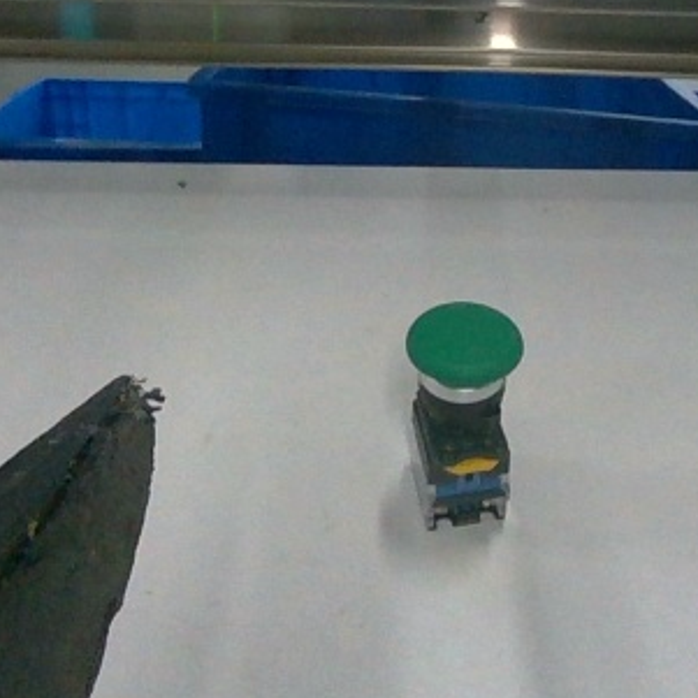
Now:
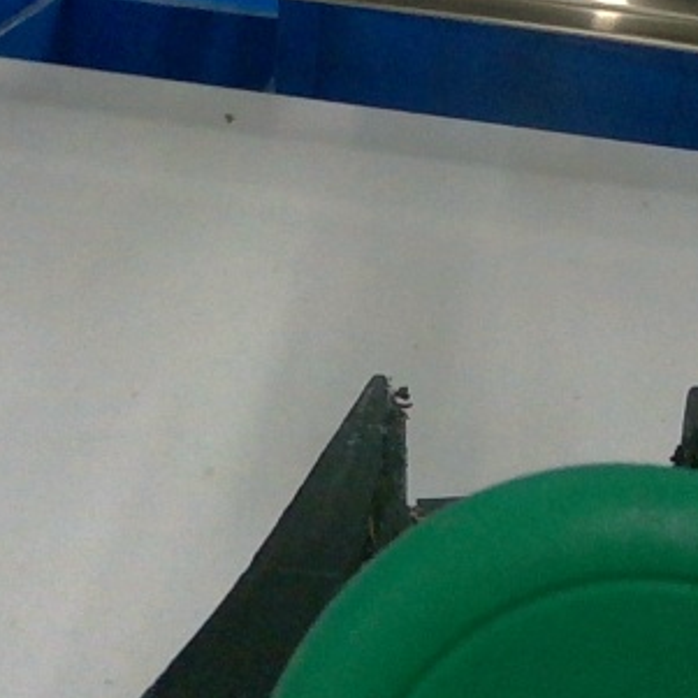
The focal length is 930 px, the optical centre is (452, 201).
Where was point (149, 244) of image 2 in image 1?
[127, 282]
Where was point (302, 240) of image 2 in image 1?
[260, 265]
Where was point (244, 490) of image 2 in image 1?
[240, 445]
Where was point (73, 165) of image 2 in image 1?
[48, 232]
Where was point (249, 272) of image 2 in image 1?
[218, 293]
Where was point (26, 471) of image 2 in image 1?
hidden
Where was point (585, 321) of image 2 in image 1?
[507, 297]
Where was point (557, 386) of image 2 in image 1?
hidden
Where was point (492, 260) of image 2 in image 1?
[424, 263]
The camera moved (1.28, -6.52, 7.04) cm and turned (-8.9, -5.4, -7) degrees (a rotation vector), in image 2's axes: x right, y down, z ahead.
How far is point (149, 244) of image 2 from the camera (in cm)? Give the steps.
In image 1: (127, 282)
Lens distortion: small
Corrected for the turn = (127, 282) rotated by (8.9, 5.4, 7) degrees = (224, 103)
Disparity in y = 103 − 244 = -141 px
Pixels from centre = 103 − 201 = -98 px
Depth = (focal length × move down − pixels from centre × move ahead) / disparity = (930 × (-6.52) − (-98) × 7.04) / (-141) = (-6063.6 − (-689.92)) / (-141) = -5373.68 / (-141) = 38.1 cm
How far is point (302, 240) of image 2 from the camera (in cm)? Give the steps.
In image 1: (260, 265)
Lens distortion: small
Corrected for the turn = (260, 265) rotated by (8.9, 5.4, 7) degrees = (352, 102)
Disparity in y = 102 − 240 = -138 px
Pixels from centre = 102 − 201 = -99 px
Depth = (focal length × move down − pixels from centre × move ahead) / disparity = (930 × (-6.52) − (-99) × 7.04) / (-138) = (-6063.6 − (-696.96)) / (-138) = -5366.64 / (-138) = 38.9 cm
